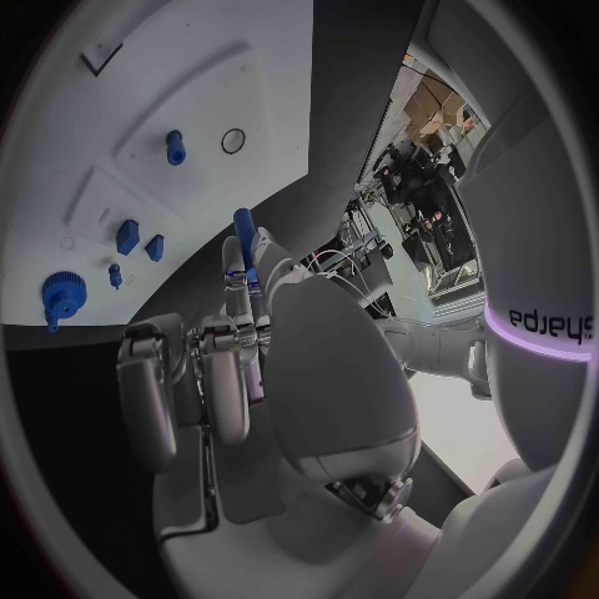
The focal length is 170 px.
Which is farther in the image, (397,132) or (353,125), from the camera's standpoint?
(397,132)

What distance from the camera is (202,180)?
0.431 ft

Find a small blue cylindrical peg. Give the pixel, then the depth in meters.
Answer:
[245, 232], 0.131 meters

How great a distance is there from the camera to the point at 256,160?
15.2 centimetres

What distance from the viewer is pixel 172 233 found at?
0.524ft

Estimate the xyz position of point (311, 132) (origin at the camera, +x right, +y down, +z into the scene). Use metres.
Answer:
(0.019, -0.158, 0.161)

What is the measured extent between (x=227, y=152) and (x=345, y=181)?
0.841 feet

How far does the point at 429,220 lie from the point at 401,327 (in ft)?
8.750

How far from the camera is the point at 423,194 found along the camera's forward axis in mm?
1882

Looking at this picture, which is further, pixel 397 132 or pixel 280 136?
pixel 397 132

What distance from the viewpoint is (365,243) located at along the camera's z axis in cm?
142.1

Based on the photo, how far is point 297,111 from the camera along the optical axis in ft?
0.412

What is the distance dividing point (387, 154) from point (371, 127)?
2486 mm

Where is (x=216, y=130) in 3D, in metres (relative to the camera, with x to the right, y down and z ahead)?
(-0.063, -0.108, 0.099)

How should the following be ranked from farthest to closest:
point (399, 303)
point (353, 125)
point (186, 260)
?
1. point (399, 303)
2. point (186, 260)
3. point (353, 125)

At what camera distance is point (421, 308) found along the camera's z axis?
2728mm

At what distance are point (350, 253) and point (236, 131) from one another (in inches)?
55.23

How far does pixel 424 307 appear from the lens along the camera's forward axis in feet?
8.833
